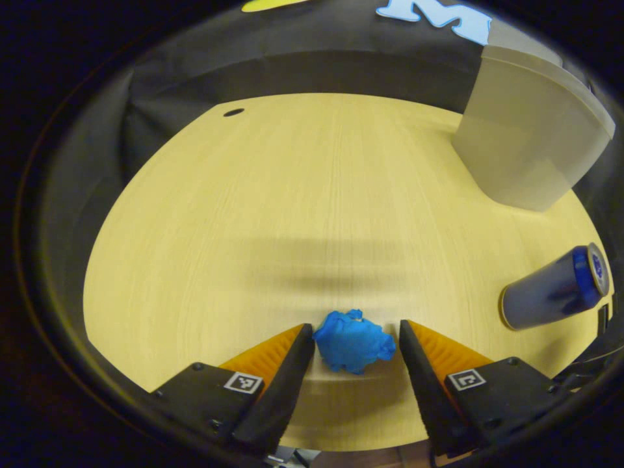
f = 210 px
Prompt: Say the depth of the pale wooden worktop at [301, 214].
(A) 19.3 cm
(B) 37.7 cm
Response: A

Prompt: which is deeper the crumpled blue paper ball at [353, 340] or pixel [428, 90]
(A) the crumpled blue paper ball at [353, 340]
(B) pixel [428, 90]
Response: B

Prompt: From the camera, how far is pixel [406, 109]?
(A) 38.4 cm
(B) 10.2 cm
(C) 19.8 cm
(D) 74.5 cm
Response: A

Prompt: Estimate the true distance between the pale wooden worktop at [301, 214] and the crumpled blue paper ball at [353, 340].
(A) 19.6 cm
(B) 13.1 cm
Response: B

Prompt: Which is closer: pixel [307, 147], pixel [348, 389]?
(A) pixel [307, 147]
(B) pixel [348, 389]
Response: B

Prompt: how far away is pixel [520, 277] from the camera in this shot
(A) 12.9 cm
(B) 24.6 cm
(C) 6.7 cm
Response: A

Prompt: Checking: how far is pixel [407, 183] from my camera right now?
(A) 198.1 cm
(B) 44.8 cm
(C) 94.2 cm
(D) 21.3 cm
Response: D

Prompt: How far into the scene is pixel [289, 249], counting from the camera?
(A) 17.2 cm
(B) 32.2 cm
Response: A

